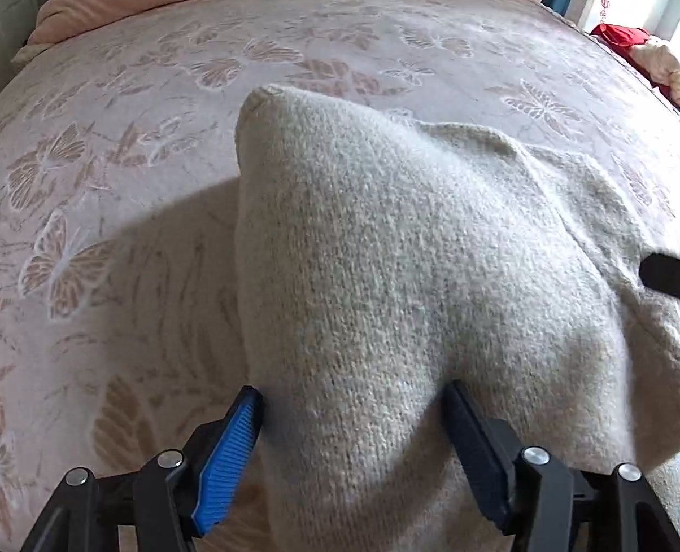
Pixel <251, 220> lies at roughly 5 in from the camera.
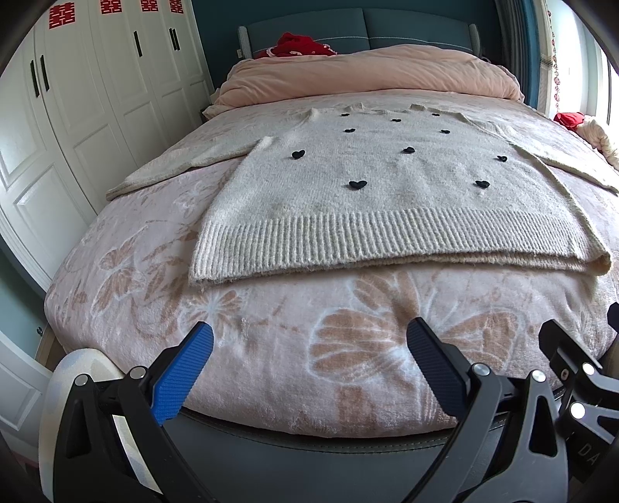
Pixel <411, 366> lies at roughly 5 in from the camera.
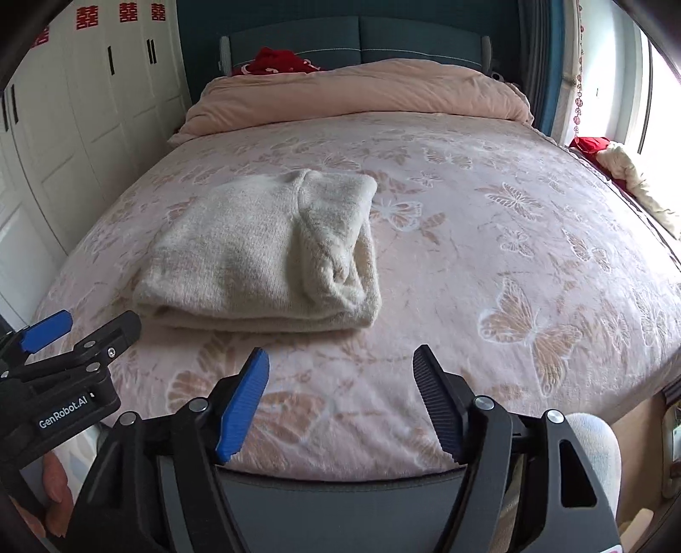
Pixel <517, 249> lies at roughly 12 in from the camera.
